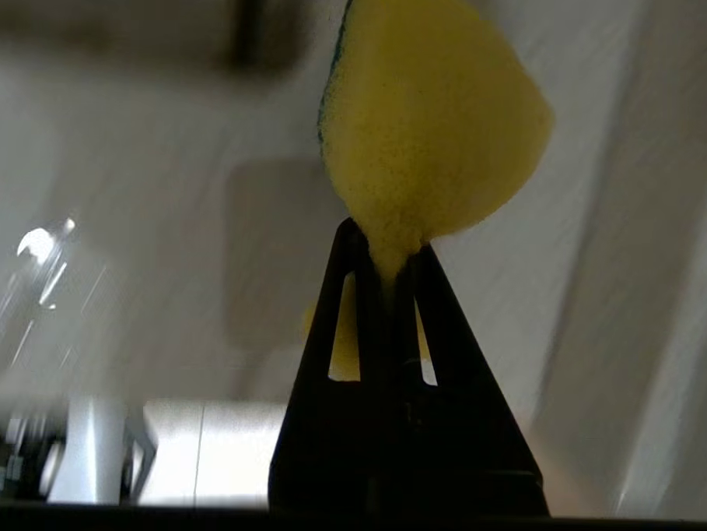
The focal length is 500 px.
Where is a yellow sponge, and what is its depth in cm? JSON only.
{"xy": [432, 57], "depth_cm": 10.0}
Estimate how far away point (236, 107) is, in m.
0.135
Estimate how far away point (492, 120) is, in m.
0.106
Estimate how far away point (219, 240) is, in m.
0.143
